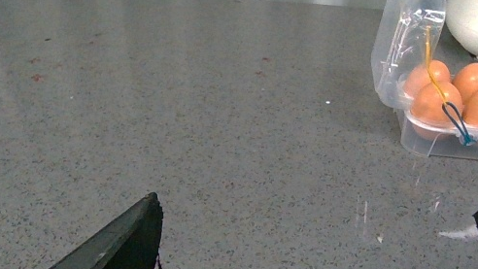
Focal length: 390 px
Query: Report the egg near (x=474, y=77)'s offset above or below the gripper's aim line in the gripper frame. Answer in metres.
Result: 0.07 metres down
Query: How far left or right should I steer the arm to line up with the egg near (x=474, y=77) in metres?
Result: 0.17 metres to the right
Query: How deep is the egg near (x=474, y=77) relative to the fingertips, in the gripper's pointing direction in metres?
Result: 0.26 metres
